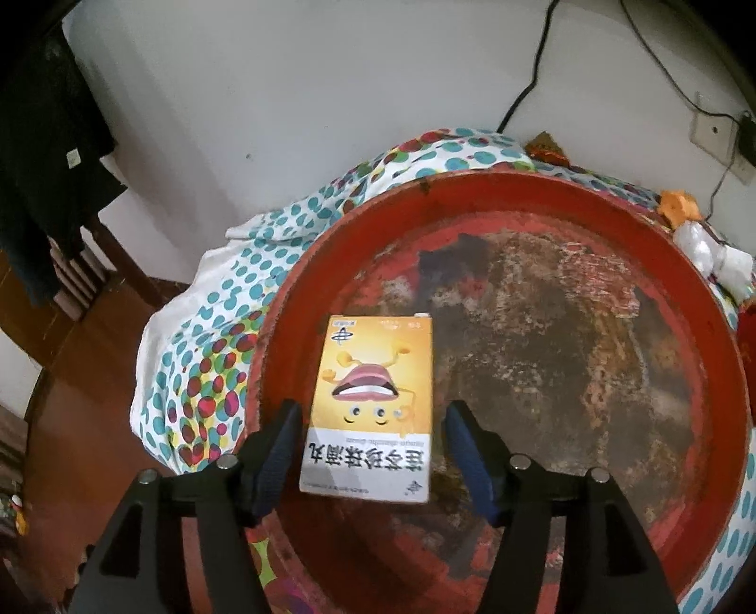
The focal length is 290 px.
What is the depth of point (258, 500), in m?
0.066
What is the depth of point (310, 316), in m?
0.164
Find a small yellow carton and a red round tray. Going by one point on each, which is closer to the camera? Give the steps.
Small yellow carton: pixel (371, 418), depth ≈ 11.2 cm
Red round tray: pixel (581, 337), depth ≈ 14.8 cm
Comparison: 11.2 < 14.8
Closer to the camera: small yellow carton
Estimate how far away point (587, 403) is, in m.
0.125
